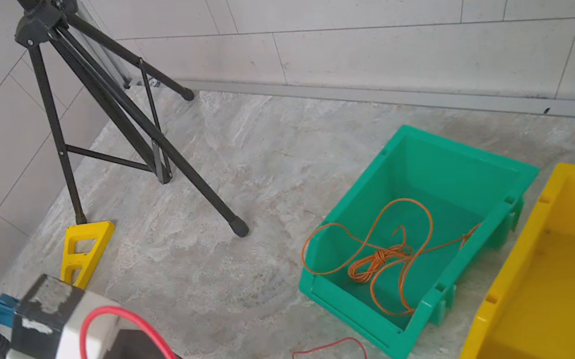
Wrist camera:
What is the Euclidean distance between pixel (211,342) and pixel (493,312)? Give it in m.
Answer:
0.288
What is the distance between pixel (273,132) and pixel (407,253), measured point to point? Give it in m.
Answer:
0.263
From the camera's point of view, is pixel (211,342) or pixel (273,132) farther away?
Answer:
pixel (273,132)
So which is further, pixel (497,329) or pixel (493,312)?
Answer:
pixel (497,329)
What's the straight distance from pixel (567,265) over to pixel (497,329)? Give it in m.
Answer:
0.080
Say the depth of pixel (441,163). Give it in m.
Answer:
0.444
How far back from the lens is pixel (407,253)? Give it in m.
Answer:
0.454
